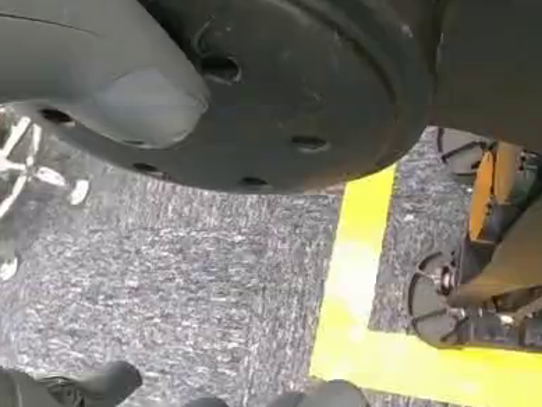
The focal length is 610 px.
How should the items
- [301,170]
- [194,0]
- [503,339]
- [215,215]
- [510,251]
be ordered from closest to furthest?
[194,0] → [301,170] → [510,251] → [503,339] → [215,215]

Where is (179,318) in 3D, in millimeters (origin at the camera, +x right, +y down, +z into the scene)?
(-139, 172, 887)

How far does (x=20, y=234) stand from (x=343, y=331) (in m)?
0.838

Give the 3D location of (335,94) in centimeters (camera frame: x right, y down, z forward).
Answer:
(1.3, -2.3, 13.1)

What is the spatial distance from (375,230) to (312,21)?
65.7 centimetres

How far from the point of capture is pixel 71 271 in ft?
3.619

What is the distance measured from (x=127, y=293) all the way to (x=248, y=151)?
2.862 feet

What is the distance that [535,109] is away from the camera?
211 millimetres

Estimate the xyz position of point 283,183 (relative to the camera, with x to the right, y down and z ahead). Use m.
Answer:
(0.003, -0.006, 0.174)

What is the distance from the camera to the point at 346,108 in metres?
0.136

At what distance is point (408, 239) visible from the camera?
725mm

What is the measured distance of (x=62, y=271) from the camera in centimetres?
112.0

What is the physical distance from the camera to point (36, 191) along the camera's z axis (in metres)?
1.292

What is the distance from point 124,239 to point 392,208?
0.499m

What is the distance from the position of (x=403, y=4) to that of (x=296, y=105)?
3.0 cm

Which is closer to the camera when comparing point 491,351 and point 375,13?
point 375,13

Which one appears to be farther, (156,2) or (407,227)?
(407,227)

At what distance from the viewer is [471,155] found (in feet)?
2.305

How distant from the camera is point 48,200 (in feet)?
4.112

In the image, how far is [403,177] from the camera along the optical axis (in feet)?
2.510

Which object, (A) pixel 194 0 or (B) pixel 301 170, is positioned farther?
(B) pixel 301 170

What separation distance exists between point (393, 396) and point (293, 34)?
61.0 centimetres

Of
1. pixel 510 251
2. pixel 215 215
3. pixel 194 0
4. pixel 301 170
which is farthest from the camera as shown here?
pixel 215 215
